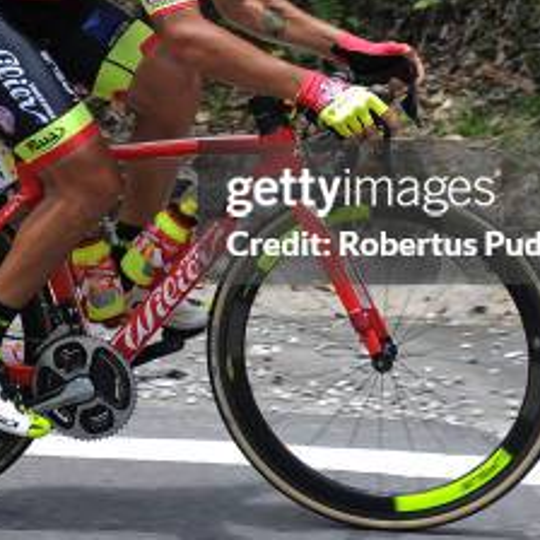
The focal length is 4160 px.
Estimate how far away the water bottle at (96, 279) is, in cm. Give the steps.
Edge pixels: (85, 240), (112, 324)
Actual span ≈ 22.3 cm
Span in the image = √((112 − 85)² + (324 − 240)²) = 88 px
Depth = focal length × actual span / span in the image = 4160 × 22.3 / 88 = 1054.2 cm
